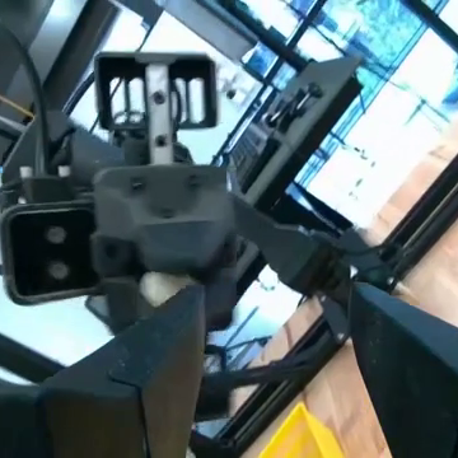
What is the distance that the fingertips are from the trinket at (163, 288)?
It measures 8.4cm.

